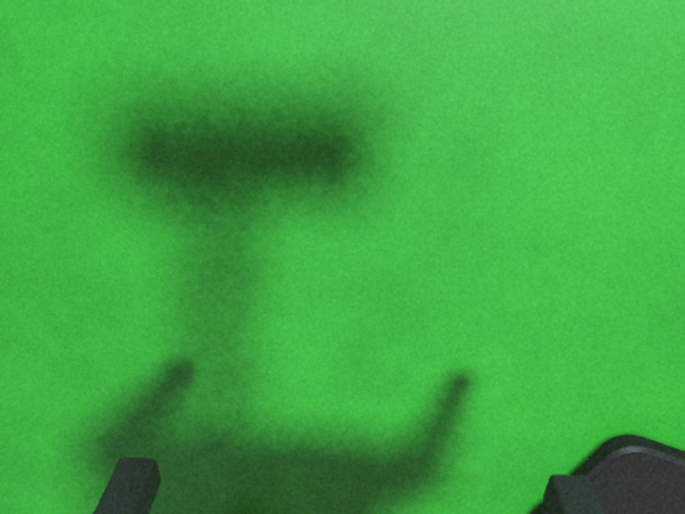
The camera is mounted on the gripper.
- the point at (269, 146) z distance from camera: 15 centimeters
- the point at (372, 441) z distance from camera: 21 centimeters
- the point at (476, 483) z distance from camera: 22 centimeters
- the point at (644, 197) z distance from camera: 15 centimeters
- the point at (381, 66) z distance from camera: 13 centimeters
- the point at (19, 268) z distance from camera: 18 centimeters
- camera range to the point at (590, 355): 18 centimeters
